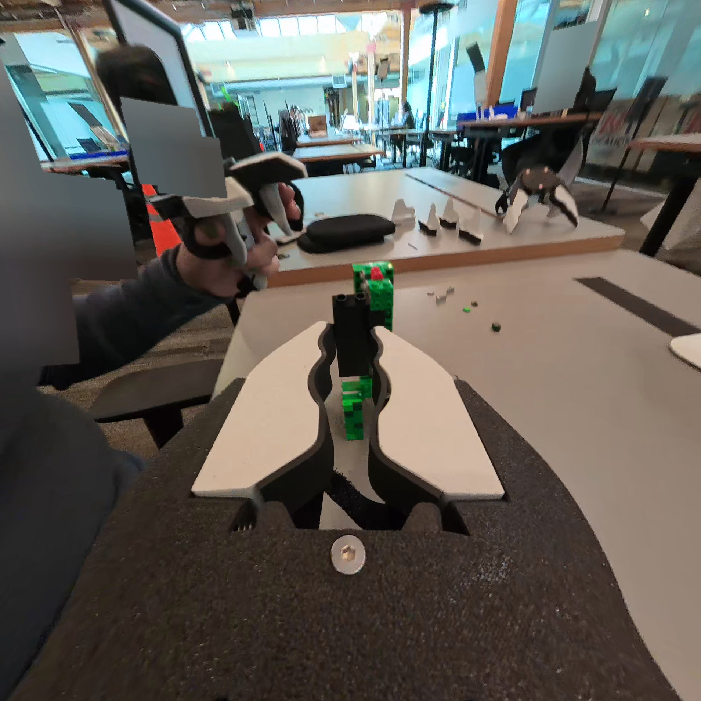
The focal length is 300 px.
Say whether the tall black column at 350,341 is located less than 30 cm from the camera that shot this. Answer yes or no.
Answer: yes
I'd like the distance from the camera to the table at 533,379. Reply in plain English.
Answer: Depth: 32.7 cm.
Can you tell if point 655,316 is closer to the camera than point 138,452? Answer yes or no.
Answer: yes
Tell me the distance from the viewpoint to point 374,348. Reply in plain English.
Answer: About 11.8 cm from the camera.
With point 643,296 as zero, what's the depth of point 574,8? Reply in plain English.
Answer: I'd say 380.7 cm.
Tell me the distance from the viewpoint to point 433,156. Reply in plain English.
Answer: Point 433,156 sits about 494.9 cm away.
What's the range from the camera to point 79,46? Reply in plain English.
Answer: It's about 454.2 cm away.
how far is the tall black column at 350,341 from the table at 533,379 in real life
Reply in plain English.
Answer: Approximately 28.0 cm.
